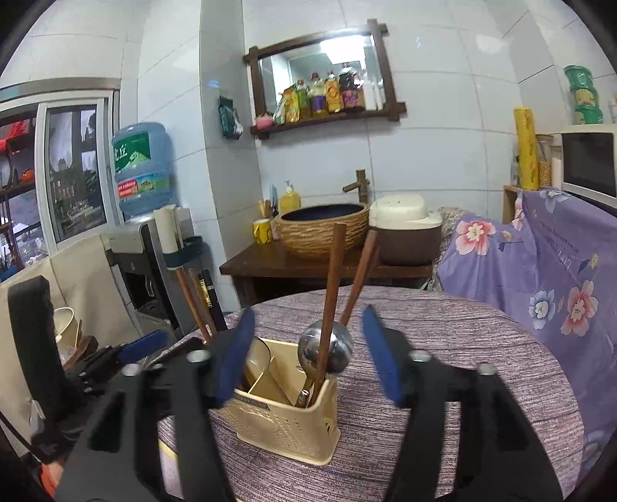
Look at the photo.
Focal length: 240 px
Pixel <467, 74> or the cream plastic utensil caddy at <285, 421>, which one's closer?
=> The cream plastic utensil caddy at <285, 421>
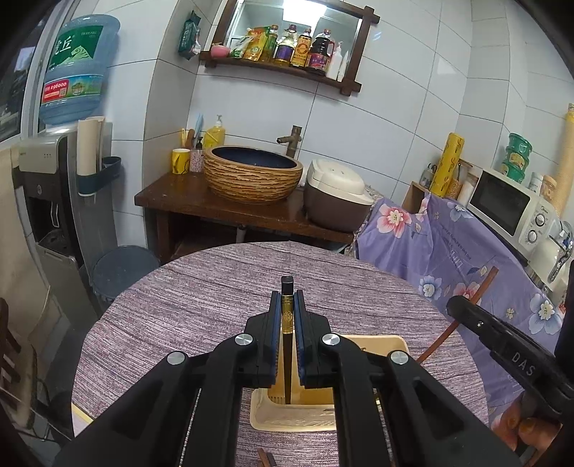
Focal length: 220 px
Pixel <393, 283> or pixel <259, 121>, which one's closer?
=> Pixel <393, 283>
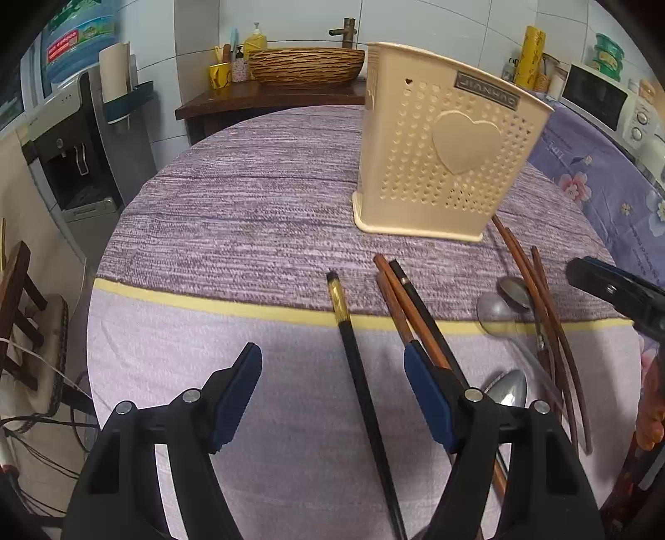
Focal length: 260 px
The woven basket at <304, 67> or the black gold-tipped chopstick at <353, 365>, which one's closer?
=> The black gold-tipped chopstick
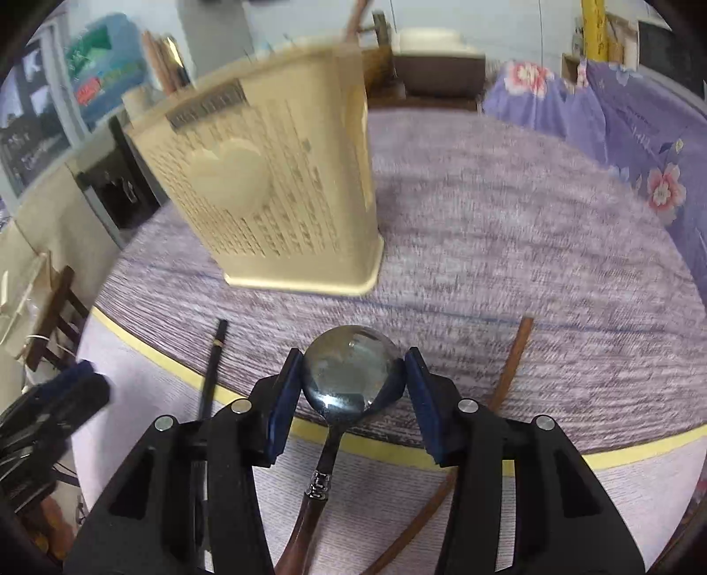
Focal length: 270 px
The ladle at <349, 376> or the tabletop at <508, 248>, which one's closer?
=> The ladle
